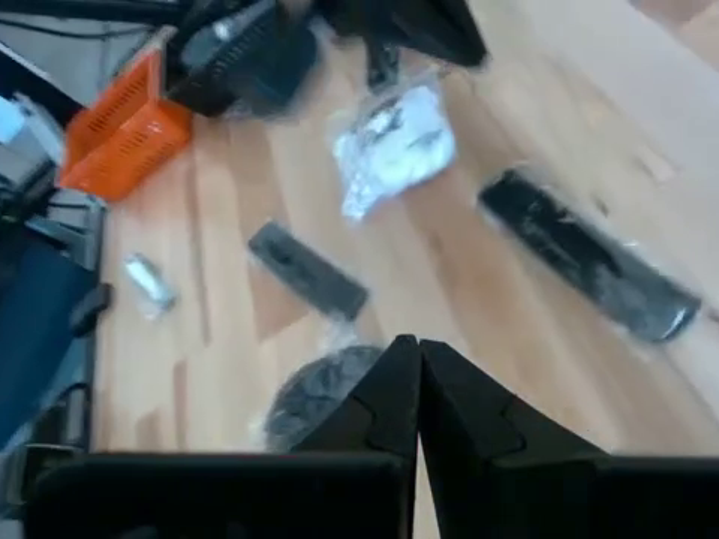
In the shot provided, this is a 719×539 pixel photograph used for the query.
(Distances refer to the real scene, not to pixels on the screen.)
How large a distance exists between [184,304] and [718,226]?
0.36m

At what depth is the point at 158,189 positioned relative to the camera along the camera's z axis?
0.52 meters

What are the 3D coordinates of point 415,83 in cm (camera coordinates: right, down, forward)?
(4.2, -13.9, 36.0)

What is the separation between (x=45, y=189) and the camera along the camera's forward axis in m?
0.66

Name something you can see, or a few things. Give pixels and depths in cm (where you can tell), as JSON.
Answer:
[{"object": "clear packet", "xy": [394, 138]}, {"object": "disc", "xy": [327, 393], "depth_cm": 28.1}, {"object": "black stick", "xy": [587, 255], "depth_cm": 23.7}]

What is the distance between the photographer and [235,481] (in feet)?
0.11

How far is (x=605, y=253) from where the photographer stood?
233 millimetres

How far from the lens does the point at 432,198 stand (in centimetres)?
30.7

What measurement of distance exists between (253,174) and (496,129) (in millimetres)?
219

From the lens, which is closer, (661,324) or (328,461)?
(328,461)

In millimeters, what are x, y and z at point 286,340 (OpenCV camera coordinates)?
(-48, 48, 327)

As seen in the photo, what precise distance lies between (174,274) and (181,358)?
8.7cm

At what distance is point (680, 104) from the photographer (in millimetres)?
242

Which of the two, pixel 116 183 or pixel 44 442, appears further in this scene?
pixel 116 183

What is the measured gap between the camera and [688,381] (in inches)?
7.62

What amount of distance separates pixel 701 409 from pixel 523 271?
0.10 metres

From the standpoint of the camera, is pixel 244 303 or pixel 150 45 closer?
pixel 244 303

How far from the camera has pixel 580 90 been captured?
27.8 centimetres
